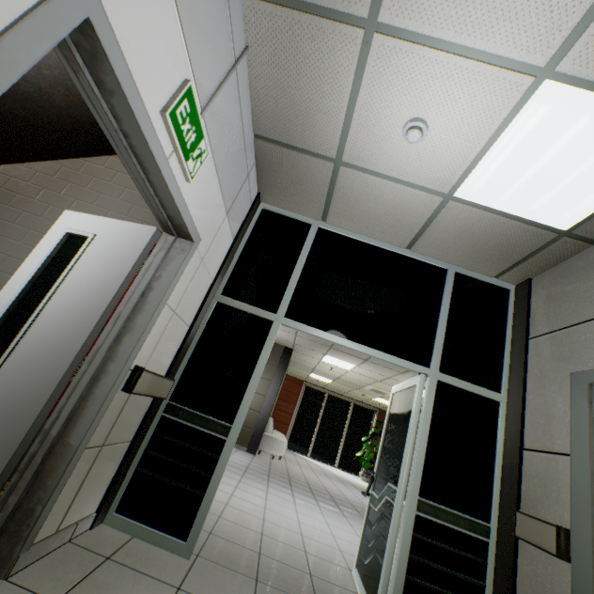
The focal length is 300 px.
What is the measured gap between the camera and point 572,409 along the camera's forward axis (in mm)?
2182

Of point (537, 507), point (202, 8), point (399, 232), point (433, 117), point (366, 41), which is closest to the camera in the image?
point (202, 8)

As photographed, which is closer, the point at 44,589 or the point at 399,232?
the point at 44,589

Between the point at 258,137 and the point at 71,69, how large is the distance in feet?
5.68

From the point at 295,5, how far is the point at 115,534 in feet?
12.4

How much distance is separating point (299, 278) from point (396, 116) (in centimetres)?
168

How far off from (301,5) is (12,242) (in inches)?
133

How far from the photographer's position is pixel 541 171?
2142 mm

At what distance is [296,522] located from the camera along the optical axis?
13.4ft

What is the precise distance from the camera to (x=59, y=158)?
344 centimetres

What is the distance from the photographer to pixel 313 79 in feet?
6.90

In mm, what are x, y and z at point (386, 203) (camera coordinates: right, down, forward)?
(861, -898, 2895)

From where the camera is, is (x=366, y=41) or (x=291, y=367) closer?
(x=366, y=41)

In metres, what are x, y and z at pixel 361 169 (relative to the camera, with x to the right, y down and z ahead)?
(0.57, -1.12, 2.66)

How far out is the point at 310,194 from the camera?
10.3 feet

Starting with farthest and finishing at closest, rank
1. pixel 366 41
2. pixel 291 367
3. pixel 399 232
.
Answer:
pixel 291 367
pixel 399 232
pixel 366 41

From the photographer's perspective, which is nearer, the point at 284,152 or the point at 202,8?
the point at 202,8

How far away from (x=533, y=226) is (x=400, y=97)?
1.61 metres

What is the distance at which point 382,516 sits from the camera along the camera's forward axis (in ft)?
8.95

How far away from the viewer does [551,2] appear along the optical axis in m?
1.43

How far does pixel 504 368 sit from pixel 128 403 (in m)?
3.36

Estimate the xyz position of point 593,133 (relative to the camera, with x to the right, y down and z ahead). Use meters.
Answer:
(1.80, -0.99, 1.84)

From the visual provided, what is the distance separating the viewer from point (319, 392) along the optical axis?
51.1ft
